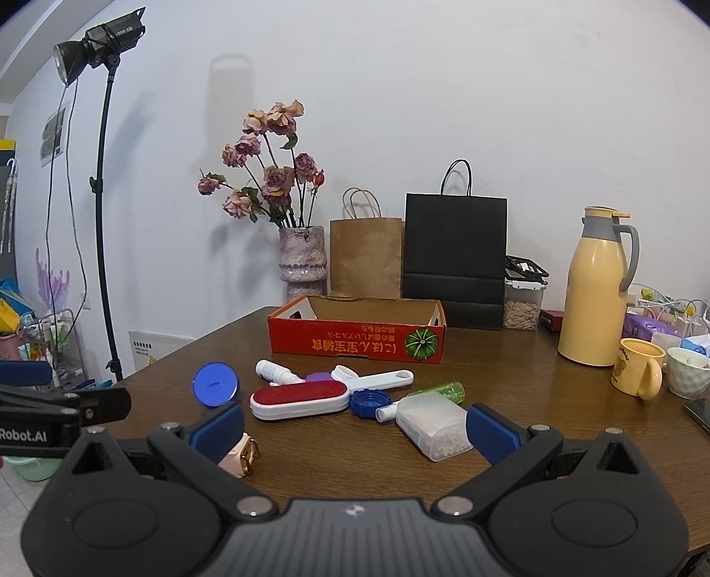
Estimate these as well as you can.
estimated depth of the red cardboard box at pixel (356, 345) = 604 millimetres
lens-to-blue round lid at pixel (216, 385) distance = 421 millimetres
depth diff the red-and-white lint brush at pixel (299, 398) - the frosted plastic case at pixel (436, 425) = 82 millimetres
